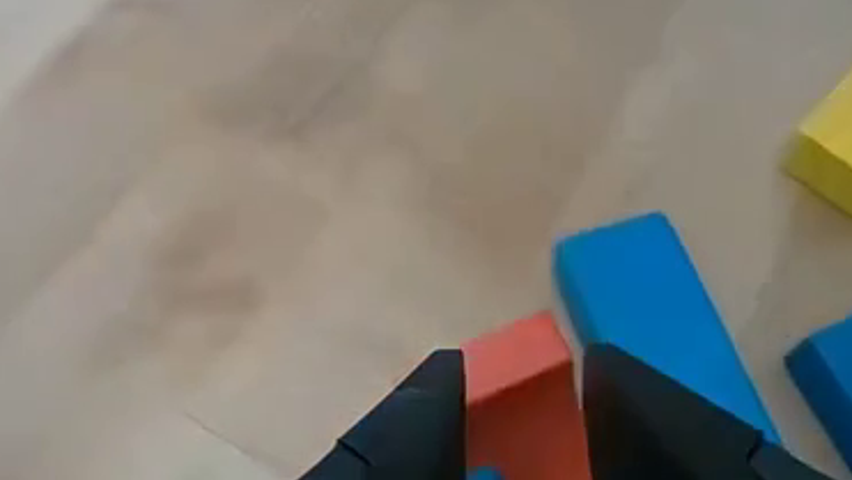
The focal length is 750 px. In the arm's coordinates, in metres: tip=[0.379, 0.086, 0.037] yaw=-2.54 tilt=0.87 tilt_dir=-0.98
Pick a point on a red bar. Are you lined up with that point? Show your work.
Red bar: at (538, 471)
Where the gripper would land if it went straight down: (506, 428)
Gap right in the picture ≈ 0.005 m
Gap up in the picture ≈ -0.006 m
Picture right, in the arm's axes = (cos(yaw), sin(yaw)) = (cos(-2.54), sin(-2.54)) = (-0.824, -0.566)
Picture up, in the arm's axes = (-sin(yaw), cos(yaw)) = (0.566, -0.824)
Move = gap right × picture right + gap up × picture up = 0.005 × (-0.824, -0.566) + (-0.006) × (0.566, -0.824) = (-0.008, 0.002) m
Goal = tip + move = (0.379, 0.086) + (-0.008, 0.002) = (0.371, 0.088) m
Distance to move = √((-0.008)² + 0.002²) = 0.008 m
Lined up (within 0.02 m)? 0.008 < 0.02, so yes
